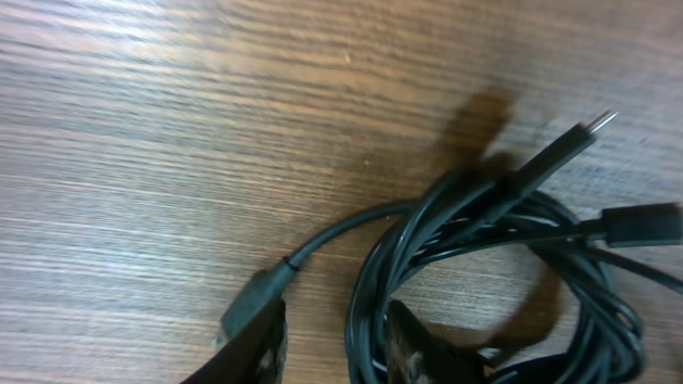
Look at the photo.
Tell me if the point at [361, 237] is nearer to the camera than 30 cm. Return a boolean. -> true
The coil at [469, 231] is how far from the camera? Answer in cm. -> The depth is 10.9 cm.
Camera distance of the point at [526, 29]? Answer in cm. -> I'd estimate 10.2 cm.
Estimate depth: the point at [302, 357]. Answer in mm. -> Depth: 140 mm.
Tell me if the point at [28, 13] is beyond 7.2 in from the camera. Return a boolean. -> false
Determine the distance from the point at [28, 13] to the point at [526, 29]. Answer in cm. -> 13.9 cm or so.
